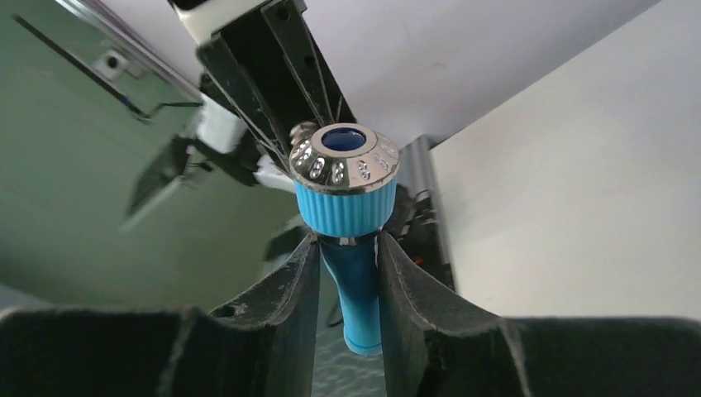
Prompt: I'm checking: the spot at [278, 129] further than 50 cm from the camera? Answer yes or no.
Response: no

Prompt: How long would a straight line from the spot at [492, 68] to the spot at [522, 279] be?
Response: about 45.7 cm

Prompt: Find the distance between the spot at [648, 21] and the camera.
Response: about 56.8 cm

